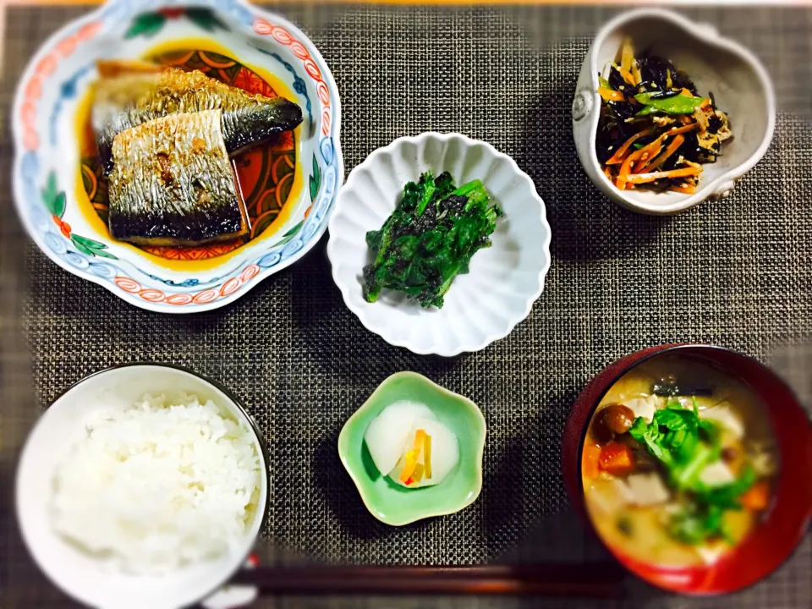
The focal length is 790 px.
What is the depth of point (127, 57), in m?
0.41
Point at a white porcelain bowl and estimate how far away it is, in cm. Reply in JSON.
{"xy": [490, 266], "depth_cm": 41.1}
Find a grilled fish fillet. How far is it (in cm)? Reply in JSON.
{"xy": [183, 97], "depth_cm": 41.0}
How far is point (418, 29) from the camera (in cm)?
42.3
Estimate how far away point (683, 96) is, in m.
0.39
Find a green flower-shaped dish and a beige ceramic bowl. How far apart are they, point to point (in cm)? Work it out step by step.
Green flower-shaped dish: pixel (425, 497), depth ≈ 39.9 cm
Beige ceramic bowl: pixel (708, 76), depth ≈ 40.0 cm
Gap across the image ≈ 25.7 cm
Depth gap = 40.0 - 39.9 = 0.1 cm
Straight-line distance = √(gap across the image² + depth gap²) = √(25.7² + 0.1²) = 25.7 cm
